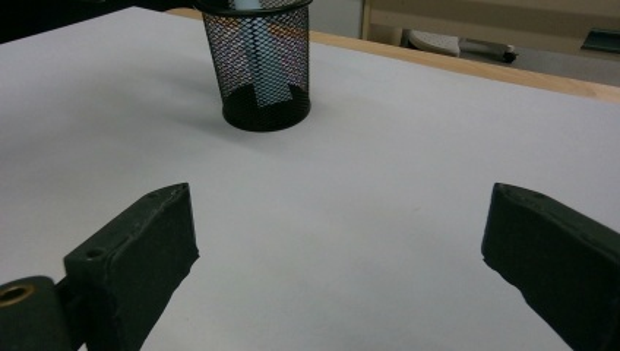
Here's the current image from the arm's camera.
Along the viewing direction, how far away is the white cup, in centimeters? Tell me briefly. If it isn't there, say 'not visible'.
not visible
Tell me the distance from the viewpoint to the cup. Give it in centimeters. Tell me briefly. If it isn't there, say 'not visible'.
The cup lies at roughly 23.9 cm from the camera.
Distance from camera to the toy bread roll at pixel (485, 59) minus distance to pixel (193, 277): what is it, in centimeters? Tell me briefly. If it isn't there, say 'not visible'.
not visible
